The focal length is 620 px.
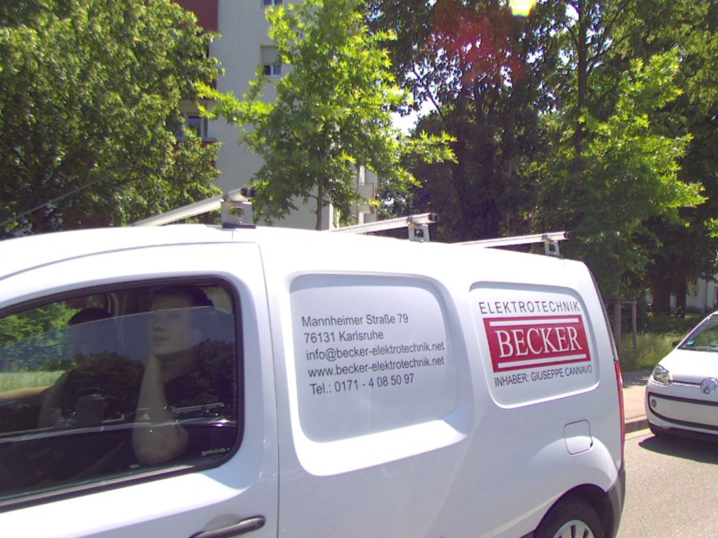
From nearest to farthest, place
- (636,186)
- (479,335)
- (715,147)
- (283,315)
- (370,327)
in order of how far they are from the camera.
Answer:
1. (283,315)
2. (370,327)
3. (479,335)
4. (636,186)
5. (715,147)

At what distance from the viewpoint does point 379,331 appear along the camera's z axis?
7.34ft

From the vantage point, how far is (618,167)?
1306 centimetres

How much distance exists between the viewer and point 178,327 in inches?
69.7

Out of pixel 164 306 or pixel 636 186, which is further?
pixel 636 186

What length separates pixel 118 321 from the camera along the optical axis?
5.65 feet

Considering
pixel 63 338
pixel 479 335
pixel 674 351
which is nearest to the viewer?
pixel 63 338

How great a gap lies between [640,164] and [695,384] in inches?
290

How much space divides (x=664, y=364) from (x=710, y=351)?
0.51 meters

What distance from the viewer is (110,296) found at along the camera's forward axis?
174 cm

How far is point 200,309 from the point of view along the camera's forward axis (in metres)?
2.13

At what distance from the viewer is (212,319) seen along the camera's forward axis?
6.70 ft

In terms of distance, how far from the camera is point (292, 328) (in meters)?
1.93

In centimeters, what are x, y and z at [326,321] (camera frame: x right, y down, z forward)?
(-11, 18, 214)

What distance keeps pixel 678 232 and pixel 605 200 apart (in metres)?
13.6

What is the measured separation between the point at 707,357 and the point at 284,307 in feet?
19.7

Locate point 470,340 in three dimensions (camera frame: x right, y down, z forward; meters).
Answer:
(0.46, 0.28, 2.51)

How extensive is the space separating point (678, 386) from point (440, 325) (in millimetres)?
5042

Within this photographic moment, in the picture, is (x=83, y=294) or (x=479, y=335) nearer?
(x=83, y=294)

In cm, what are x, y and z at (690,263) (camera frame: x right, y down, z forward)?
(1348, -22, 2482)

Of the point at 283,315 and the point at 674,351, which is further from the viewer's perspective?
the point at 674,351

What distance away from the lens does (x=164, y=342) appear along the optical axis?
2.08 metres

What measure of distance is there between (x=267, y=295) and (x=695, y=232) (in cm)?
2663
